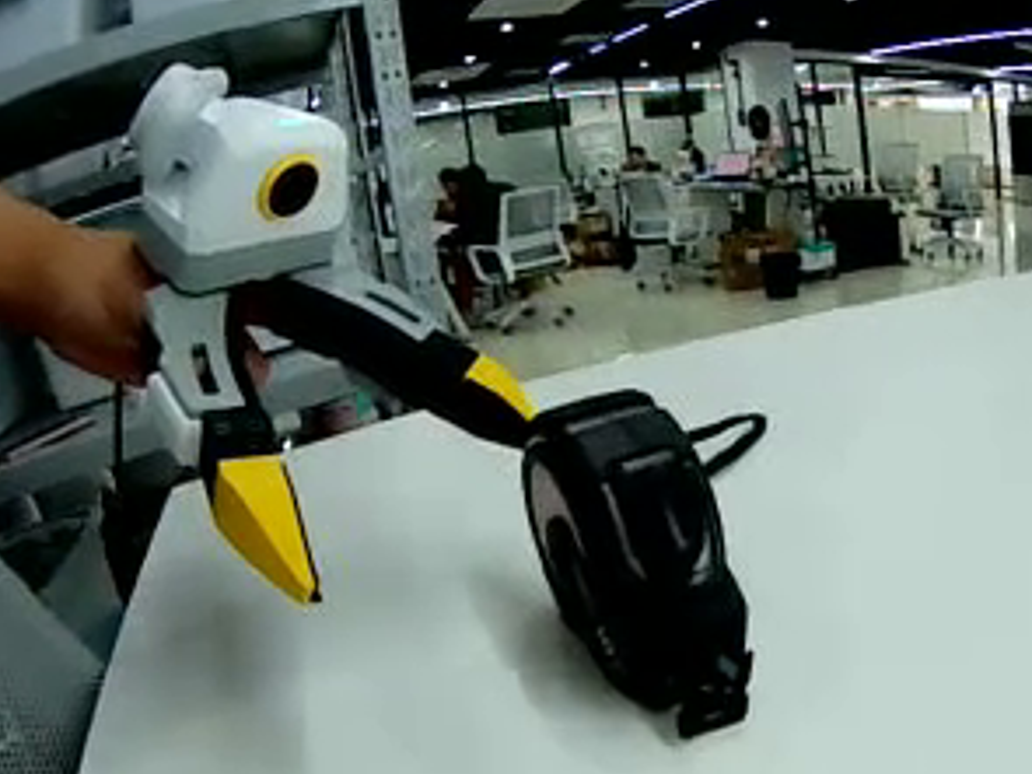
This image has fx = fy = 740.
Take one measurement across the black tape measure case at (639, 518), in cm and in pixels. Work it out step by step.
Physical span: about 9.1 cm
Edges: (629, 695), (646, 398)
Span in pixels = sqrt((646 - 629)^2 + (695 - 398)^2) = 297 px
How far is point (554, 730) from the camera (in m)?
0.220
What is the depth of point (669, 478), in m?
0.210
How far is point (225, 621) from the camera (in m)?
0.307
